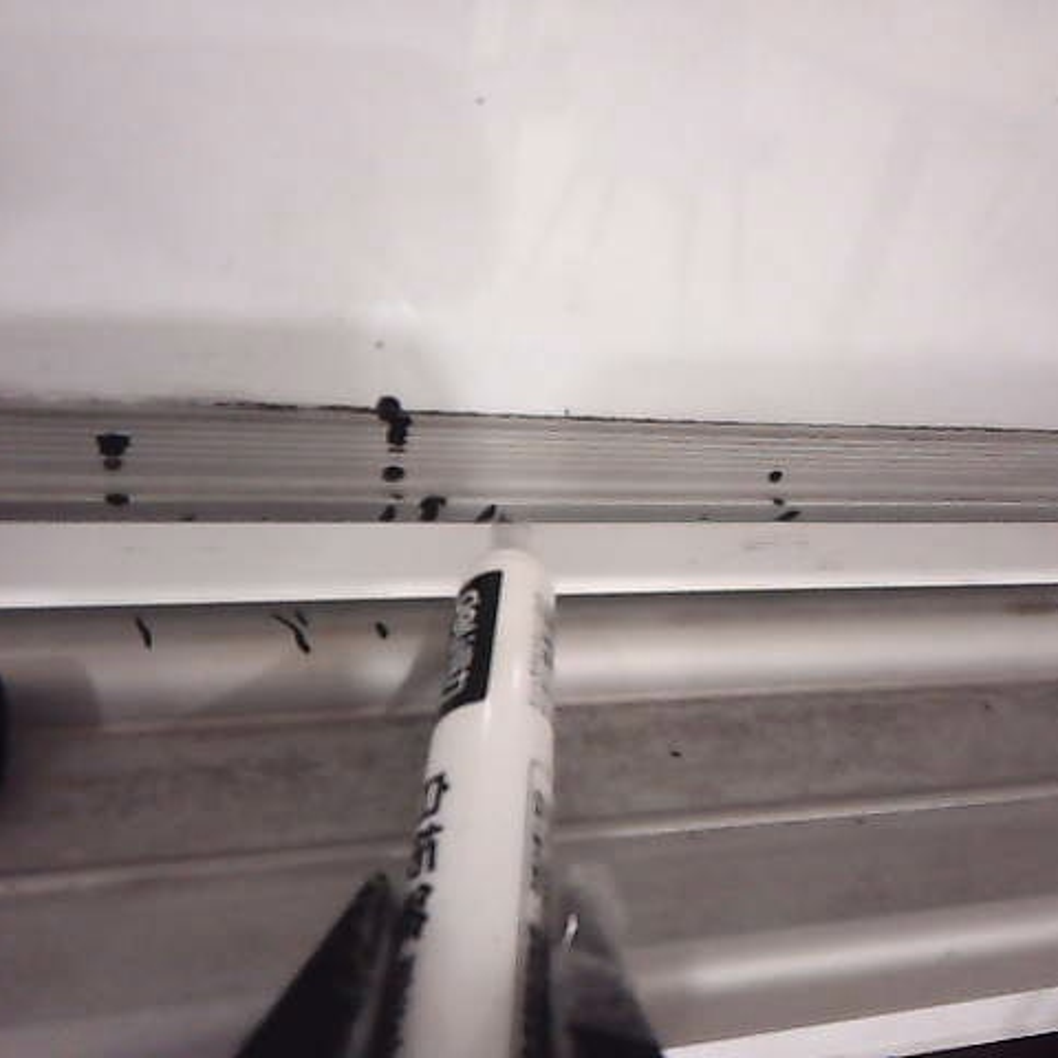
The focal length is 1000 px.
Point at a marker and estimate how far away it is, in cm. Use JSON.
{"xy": [468, 970], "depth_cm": 8.6}
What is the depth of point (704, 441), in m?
0.157
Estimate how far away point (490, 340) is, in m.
0.140
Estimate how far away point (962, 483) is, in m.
0.172
